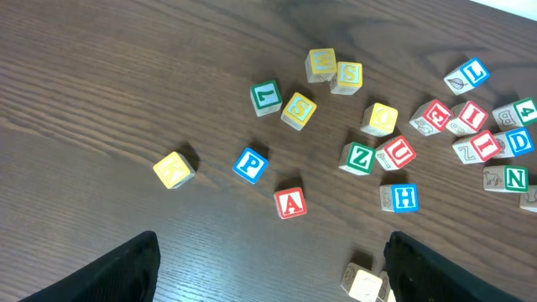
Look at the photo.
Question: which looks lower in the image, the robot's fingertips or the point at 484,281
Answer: the point at 484,281

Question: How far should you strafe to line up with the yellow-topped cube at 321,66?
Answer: right by 2.4 in

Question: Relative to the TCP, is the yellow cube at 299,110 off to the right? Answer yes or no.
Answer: yes

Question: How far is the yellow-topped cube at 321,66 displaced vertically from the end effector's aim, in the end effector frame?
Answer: up by 0.8 in

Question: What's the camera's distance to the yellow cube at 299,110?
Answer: about 12.4 in

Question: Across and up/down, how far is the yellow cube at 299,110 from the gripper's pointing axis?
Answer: right by 1.3 in, then down by 0.9 in

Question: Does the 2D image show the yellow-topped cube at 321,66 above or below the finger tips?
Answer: above

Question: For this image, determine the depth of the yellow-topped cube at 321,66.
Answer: about 12.7 in

